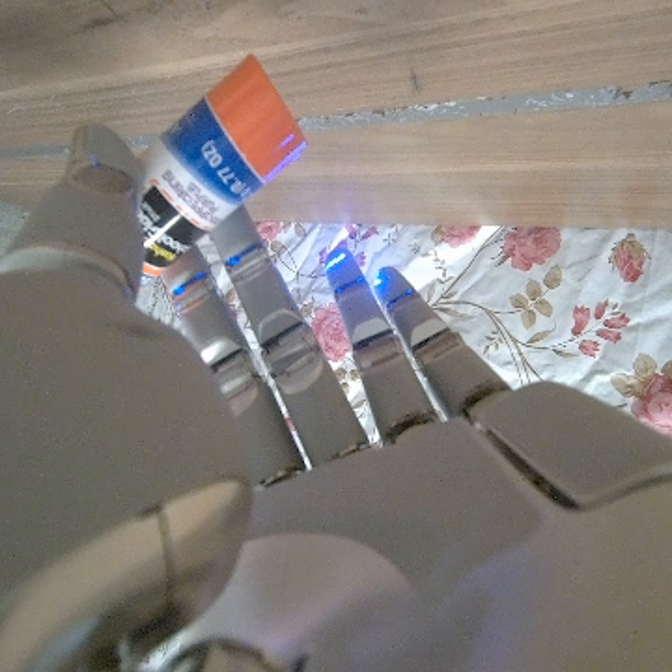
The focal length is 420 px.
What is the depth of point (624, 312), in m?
0.44
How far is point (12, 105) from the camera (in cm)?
34.3
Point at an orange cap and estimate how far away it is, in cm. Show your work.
Location: (247, 105)
Edges: (230, 136), (282, 102)
Apparent size = sqrt((282 - 230)^2 + (136 - 102)^2) = 62 px
Real size ≈ 1.7 cm
Depth = focal length * real size / apparent size = 420 * 1.7 / 62 = 11.5 cm
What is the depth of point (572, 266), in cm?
46.7
